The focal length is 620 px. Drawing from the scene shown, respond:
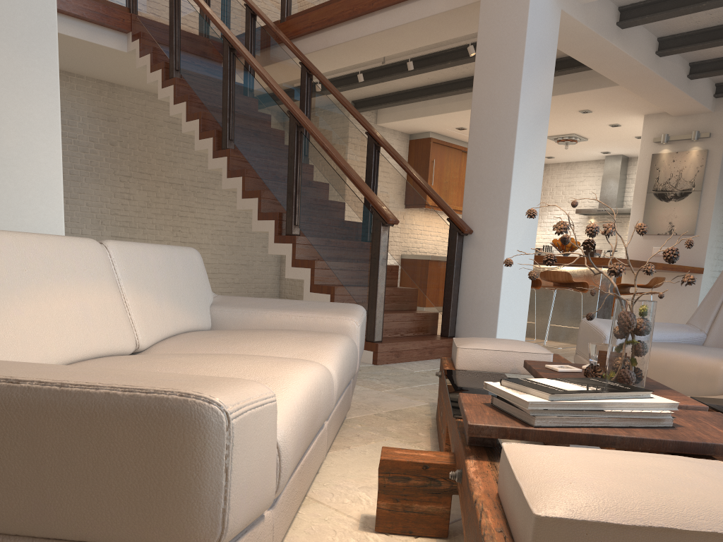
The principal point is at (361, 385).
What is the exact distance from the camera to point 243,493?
3.33ft

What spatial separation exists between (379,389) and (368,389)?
78 mm

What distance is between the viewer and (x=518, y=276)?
5.00 metres

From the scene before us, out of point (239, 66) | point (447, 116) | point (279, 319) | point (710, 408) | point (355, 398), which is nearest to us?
point (710, 408)

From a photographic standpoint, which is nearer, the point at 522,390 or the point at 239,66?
the point at 522,390

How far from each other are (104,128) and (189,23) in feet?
9.07

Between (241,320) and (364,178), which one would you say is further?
(364,178)

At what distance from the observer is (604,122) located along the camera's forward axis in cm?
841

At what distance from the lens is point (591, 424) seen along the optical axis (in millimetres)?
1407

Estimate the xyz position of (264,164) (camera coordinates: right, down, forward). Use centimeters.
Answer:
(-84, -192, 532)

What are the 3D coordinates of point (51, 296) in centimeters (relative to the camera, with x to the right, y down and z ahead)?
(-84, -24, 166)

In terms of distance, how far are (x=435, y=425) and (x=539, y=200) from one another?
2939 millimetres

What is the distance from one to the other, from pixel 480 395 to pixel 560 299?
17.9 ft

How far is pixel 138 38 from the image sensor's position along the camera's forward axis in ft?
21.6

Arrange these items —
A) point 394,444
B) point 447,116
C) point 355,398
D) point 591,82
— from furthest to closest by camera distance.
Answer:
point 447,116, point 591,82, point 355,398, point 394,444

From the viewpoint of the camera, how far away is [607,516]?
32.5 inches

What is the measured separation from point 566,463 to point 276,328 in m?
2.00

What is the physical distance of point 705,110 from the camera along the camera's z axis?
7.29 metres

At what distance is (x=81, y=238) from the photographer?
1.91 meters

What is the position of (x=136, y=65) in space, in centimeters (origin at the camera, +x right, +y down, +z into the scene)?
(-244, -347, 667)

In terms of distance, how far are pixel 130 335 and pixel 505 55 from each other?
13.0 feet

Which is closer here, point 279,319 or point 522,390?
point 522,390

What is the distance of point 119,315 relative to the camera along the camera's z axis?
199 centimetres
